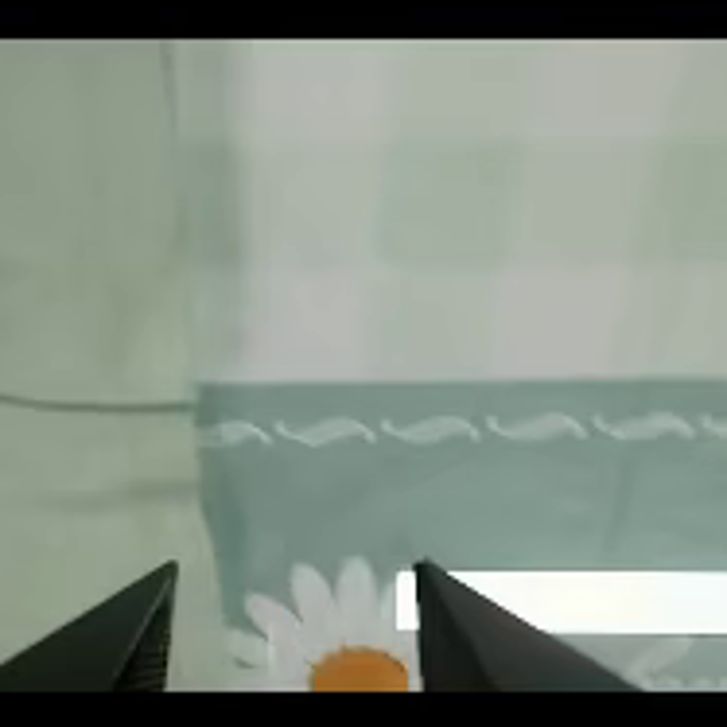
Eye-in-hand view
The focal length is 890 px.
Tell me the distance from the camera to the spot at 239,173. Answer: About 26.9 centimeters.
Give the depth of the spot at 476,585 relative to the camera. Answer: About 33.4 centimeters.
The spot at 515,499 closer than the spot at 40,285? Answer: No.
